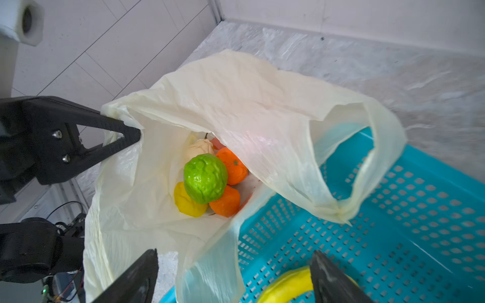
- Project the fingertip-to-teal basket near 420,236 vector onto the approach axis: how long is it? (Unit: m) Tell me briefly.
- Around 0.091 m forward.
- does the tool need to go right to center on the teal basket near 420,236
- Yes.
